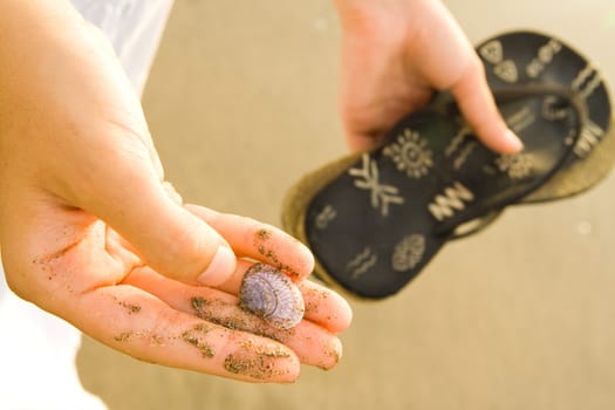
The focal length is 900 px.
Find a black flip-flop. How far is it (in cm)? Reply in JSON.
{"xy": [452, 170], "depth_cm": 64.4}
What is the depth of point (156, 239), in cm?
41.7
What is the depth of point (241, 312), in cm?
46.3
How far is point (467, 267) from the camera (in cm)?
74.7
